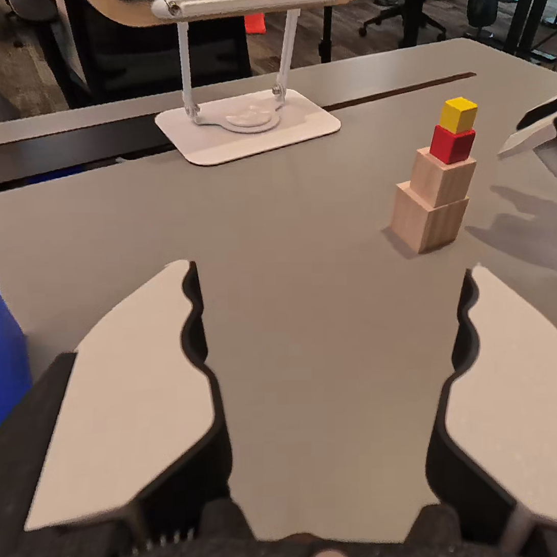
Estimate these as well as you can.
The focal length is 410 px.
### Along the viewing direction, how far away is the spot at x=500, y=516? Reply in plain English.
2.3 inches.

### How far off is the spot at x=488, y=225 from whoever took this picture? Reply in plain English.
Somewhere near 16.6 inches.

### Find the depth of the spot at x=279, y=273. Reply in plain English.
Around 15.2 inches.

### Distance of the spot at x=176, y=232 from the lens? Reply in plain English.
I'd say 17.1 inches.

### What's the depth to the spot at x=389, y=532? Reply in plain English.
Close to 8.9 inches.

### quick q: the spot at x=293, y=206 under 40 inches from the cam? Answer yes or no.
Yes.

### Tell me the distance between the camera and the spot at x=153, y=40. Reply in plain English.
I'd estimate 48.6 inches.

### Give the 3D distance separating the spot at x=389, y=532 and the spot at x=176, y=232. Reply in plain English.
roughly 12.9 inches

